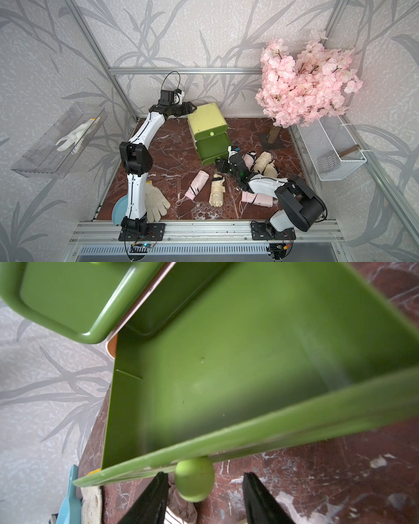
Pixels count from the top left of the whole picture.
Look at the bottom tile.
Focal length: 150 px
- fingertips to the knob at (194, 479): 2 cm
